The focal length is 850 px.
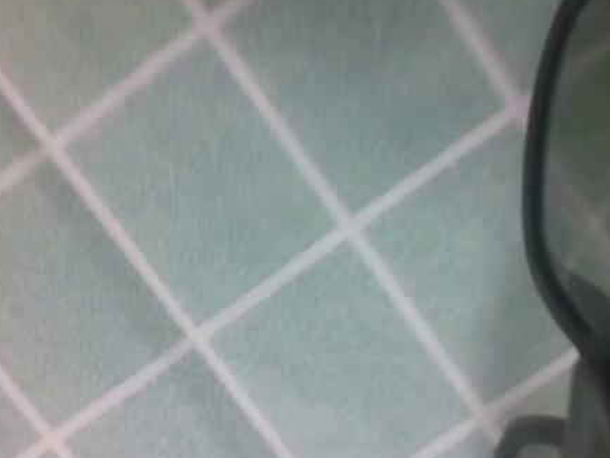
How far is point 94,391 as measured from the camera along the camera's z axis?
18.0 cm

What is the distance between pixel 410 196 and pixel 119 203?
2.32 inches

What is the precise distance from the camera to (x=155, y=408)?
0.180 metres

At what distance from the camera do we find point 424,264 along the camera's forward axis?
0.172 metres

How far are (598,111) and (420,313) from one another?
5.3cm

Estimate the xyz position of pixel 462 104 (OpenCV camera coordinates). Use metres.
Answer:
(0.031, -0.024, 0.168)

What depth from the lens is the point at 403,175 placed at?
17.0 centimetres

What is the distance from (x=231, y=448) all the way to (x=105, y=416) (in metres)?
0.028

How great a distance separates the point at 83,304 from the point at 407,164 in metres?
0.073

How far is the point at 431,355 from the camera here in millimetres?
174

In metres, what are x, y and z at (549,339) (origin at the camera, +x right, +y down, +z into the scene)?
(0.050, 0.023, 0.173)

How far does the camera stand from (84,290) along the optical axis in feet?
0.580

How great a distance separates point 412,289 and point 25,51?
0.090 m

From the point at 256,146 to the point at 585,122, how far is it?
0.065 meters

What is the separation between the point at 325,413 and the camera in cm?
17.8

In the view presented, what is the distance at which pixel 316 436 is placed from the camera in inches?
7.02

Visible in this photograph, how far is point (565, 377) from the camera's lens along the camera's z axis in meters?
0.173

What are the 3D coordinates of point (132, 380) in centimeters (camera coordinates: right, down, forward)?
(-3.6, 3.2, 17.9)
